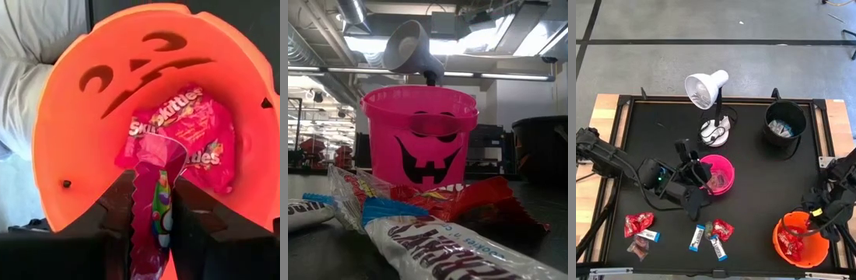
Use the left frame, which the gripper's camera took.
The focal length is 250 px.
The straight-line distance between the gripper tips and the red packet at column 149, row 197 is 2.5 centimeters.
